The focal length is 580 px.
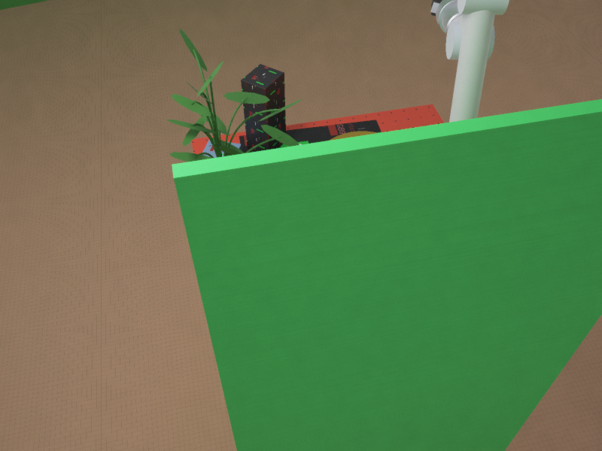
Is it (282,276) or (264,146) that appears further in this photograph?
(264,146)

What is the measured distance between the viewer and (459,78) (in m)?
1.067

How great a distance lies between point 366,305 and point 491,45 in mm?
557

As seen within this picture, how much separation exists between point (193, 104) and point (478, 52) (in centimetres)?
50.9

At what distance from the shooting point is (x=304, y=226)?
66.0 cm

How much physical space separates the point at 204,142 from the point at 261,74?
0.254 m

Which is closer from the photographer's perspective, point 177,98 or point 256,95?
point 177,98

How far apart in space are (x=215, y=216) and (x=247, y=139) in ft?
2.700

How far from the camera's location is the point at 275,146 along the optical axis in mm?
1412

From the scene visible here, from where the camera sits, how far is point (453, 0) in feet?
3.813

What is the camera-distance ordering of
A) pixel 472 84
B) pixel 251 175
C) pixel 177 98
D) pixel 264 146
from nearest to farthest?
pixel 251 175, pixel 177 98, pixel 472 84, pixel 264 146

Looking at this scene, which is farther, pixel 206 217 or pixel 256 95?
pixel 256 95

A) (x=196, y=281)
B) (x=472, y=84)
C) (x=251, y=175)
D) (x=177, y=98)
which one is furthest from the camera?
(x=196, y=281)

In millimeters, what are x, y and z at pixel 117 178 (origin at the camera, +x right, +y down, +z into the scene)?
(-829, -213, 2615)

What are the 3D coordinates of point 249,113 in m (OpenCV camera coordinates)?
(-0.120, -0.261, 1.343)

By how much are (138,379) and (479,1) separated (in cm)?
158.9

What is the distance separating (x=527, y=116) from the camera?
2.046ft

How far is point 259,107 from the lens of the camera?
1312 mm

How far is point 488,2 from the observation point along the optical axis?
97.7 centimetres

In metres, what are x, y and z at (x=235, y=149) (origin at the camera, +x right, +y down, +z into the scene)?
(-0.129, -0.151, 1.145)

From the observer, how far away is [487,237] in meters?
0.759

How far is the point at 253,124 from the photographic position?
1.362 meters

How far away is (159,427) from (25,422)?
436 mm
